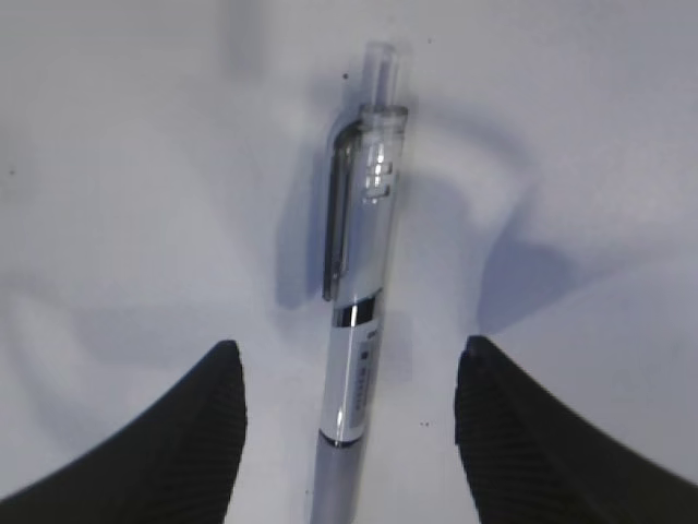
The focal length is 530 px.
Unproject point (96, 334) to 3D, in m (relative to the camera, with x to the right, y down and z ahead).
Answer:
(-0.070, 0.026, 0.149)

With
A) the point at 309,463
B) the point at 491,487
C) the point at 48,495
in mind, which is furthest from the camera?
the point at 309,463

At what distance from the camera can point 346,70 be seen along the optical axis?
0.118m

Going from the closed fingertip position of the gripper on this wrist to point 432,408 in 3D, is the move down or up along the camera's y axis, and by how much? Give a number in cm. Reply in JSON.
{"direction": "down", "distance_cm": 1.9}

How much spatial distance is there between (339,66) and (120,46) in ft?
0.167

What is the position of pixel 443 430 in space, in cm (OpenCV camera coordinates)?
(2.5, 5.0, 14.3)

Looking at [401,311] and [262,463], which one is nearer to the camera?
[401,311]

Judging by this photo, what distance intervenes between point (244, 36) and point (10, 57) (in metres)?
0.058

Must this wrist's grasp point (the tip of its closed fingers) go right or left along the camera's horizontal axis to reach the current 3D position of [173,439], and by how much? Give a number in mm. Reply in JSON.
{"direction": "left", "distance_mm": 25}

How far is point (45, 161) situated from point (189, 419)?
8.6cm

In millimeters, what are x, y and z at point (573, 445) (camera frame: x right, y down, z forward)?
(31, 29, 76)

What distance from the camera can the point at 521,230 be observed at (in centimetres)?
12.3

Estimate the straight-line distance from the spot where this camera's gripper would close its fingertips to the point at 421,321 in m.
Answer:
0.023

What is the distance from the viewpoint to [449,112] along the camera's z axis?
4.62 inches

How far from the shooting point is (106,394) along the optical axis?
155mm

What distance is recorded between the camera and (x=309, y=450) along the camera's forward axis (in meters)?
0.151

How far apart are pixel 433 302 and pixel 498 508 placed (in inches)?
1.96

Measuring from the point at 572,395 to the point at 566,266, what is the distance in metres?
0.034

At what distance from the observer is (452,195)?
4.84 inches

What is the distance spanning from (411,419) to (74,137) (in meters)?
0.111

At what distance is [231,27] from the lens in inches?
4.66

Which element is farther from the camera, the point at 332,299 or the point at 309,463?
the point at 309,463

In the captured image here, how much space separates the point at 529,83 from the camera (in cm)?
11.3

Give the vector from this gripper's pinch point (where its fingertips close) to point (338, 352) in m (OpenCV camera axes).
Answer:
(-0.002, 0.001, 0.008)

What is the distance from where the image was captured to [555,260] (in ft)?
0.408

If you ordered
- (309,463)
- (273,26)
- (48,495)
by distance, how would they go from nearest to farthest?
(48,495), (273,26), (309,463)
